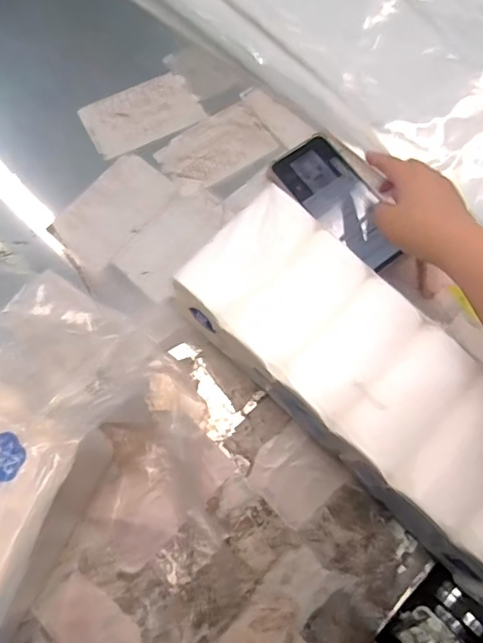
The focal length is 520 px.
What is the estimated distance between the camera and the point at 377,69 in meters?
0.586

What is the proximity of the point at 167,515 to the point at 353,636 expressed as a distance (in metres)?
0.193

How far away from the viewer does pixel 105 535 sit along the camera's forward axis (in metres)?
0.468

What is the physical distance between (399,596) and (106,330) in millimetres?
361

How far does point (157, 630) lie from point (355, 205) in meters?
0.442

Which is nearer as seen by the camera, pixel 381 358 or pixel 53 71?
pixel 381 358

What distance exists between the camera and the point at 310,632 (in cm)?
44.7

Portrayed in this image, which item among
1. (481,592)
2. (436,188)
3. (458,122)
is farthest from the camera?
(458,122)

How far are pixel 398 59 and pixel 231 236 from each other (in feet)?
1.078

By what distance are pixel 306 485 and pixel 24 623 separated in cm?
26.7

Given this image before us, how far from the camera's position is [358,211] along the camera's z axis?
0.546 meters

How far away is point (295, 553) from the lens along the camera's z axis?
46.6 centimetres

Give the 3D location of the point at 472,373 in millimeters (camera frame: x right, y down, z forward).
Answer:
(187, 43, 419)

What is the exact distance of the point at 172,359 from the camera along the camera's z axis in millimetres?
502

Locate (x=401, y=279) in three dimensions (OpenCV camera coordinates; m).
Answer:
(0.167, -0.044, 0.539)

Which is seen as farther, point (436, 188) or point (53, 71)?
point (53, 71)

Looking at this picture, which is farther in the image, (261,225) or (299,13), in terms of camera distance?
(299,13)

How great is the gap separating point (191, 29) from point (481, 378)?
1.624 feet

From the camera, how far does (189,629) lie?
0.439 meters

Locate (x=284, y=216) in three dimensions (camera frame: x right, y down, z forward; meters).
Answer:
(0.037, -0.092, 0.454)

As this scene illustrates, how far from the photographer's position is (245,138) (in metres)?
0.571

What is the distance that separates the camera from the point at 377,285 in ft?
1.445

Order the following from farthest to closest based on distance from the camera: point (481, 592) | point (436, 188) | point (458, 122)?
point (458, 122) > point (436, 188) > point (481, 592)
